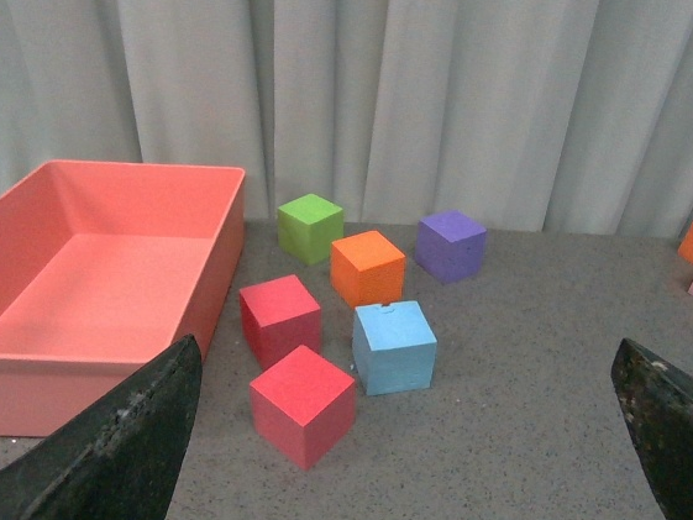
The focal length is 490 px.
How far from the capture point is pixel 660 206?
721mm

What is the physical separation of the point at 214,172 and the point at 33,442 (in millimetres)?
348

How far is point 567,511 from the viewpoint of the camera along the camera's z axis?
0.36m

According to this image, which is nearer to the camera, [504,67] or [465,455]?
[465,455]

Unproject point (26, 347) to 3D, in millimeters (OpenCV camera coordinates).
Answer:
(-315, 86, 487)

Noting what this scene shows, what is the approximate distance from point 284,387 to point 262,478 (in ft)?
0.24

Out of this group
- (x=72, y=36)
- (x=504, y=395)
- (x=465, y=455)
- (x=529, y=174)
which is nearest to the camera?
(x=465, y=455)

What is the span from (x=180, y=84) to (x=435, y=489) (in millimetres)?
542

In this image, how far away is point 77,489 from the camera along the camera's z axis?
63mm

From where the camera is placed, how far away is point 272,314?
0.45 metres

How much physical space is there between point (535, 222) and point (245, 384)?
0.49 meters

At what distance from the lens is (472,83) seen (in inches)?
24.40

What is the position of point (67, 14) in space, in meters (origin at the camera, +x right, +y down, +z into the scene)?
(-0.326, -0.287, 0.579)

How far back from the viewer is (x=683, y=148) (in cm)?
67.1

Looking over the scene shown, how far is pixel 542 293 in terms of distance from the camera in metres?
0.60

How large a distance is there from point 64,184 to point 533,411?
60.3cm

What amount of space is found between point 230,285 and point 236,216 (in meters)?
0.08

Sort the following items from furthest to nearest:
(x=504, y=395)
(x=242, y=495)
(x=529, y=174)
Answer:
(x=529, y=174)
(x=504, y=395)
(x=242, y=495)

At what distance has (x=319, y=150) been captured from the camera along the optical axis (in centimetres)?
65.4

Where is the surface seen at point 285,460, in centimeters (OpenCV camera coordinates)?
(-4.8, 16.0, 39.3)

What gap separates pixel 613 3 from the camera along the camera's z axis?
0.57 metres

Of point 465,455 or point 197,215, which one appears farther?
point 197,215
